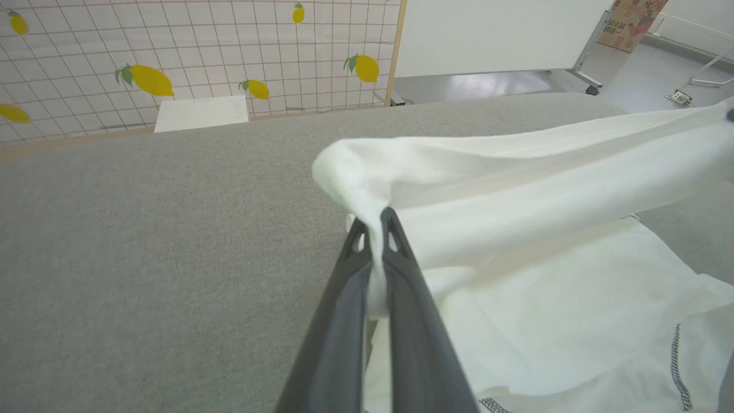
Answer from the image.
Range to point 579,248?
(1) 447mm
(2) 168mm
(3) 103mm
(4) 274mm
4
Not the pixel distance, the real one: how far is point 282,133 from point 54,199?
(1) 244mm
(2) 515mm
1
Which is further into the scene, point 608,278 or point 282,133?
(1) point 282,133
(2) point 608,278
1
